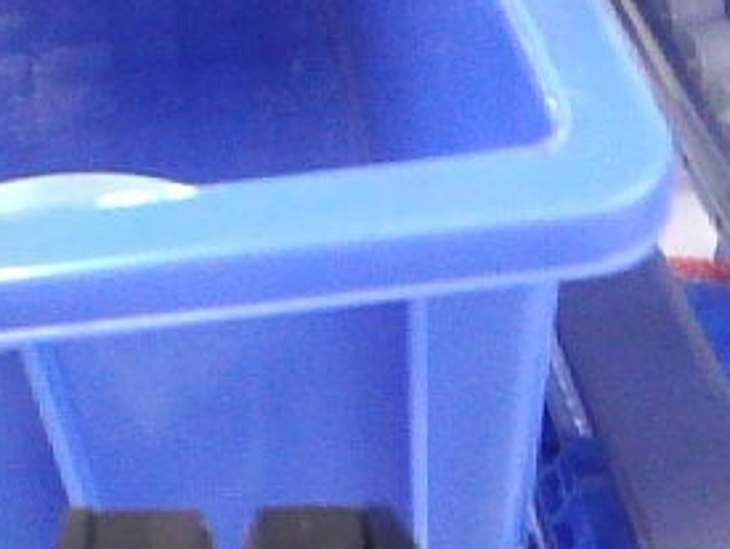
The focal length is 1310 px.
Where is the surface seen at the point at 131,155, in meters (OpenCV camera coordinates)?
(-0.090, -0.046, 0.500)

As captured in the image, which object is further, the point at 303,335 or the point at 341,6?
the point at 341,6

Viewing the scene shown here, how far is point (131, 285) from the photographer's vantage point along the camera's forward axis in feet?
0.68

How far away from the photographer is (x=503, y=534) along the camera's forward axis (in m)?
0.29

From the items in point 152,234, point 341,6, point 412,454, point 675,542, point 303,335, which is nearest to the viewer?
point 152,234

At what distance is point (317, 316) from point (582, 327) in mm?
181

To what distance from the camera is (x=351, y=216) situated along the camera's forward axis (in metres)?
0.21

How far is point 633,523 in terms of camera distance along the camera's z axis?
1.137 feet

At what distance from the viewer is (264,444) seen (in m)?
0.25

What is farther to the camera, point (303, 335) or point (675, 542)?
point (675, 542)

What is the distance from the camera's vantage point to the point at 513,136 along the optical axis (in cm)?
25.5

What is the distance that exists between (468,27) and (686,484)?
0.466 feet

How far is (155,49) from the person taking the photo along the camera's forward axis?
547 mm

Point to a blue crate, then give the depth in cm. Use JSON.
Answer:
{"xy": [11, 263], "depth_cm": 20.4}

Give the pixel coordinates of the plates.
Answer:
[41,202]

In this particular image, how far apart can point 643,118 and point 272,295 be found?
69mm

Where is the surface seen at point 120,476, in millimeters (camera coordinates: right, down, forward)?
(-47, 39, 253)

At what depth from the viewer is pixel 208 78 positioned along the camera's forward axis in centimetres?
53.1

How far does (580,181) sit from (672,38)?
0.38 meters
